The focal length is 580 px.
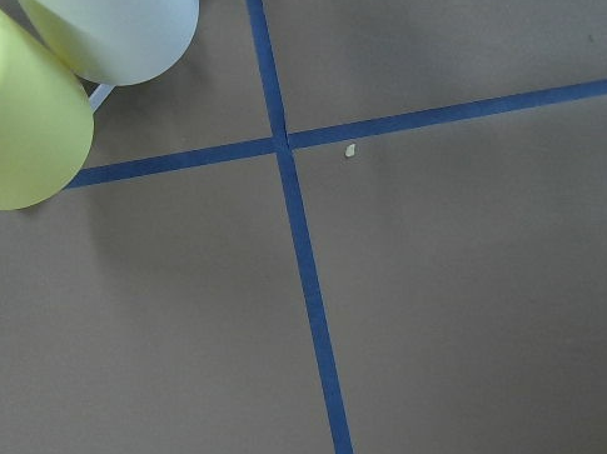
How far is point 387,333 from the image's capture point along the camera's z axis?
1.102 ft

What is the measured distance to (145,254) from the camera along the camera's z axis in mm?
330

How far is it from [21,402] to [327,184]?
0.686ft

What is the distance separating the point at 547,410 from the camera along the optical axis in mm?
338

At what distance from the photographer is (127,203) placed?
0.333 meters

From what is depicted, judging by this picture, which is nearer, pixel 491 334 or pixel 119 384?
pixel 119 384

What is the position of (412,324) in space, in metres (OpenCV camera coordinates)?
(0.063, 0.056, 0.338)

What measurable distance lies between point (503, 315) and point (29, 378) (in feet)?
0.888

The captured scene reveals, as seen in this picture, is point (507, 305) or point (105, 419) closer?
point (105, 419)

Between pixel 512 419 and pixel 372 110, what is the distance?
7.77 inches

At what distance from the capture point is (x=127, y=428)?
31.7cm

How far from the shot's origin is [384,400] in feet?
1.085

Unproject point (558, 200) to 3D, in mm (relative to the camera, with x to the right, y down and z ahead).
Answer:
(154, -16, 355)

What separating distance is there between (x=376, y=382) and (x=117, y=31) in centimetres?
22.7

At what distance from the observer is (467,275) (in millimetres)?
344

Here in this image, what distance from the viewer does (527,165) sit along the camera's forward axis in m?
0.356

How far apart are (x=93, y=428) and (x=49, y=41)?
203 millimetres

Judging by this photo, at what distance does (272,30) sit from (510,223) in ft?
0.605

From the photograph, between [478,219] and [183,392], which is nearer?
[183,392]

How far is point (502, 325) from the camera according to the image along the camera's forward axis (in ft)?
1.122

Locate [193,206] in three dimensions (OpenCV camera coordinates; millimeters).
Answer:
(-64, -12, 336)
